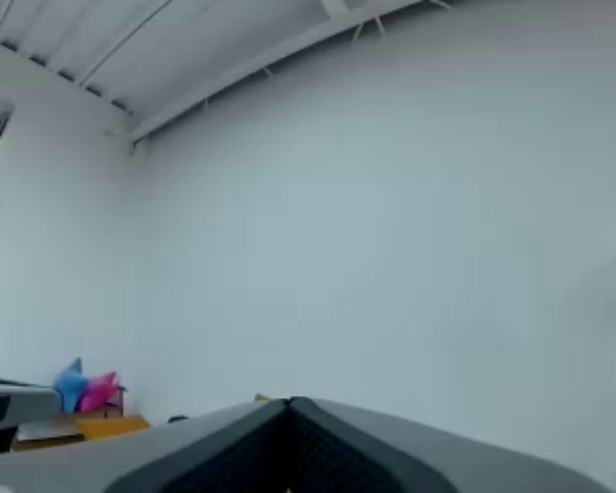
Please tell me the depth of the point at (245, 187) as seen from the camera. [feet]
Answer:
5.6ft.
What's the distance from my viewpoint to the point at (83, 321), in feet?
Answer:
5.6ft.
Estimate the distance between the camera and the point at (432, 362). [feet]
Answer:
3.5ft.
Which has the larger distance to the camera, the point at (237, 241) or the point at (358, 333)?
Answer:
The point at (237, 241).
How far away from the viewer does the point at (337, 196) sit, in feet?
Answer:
4.6ft.
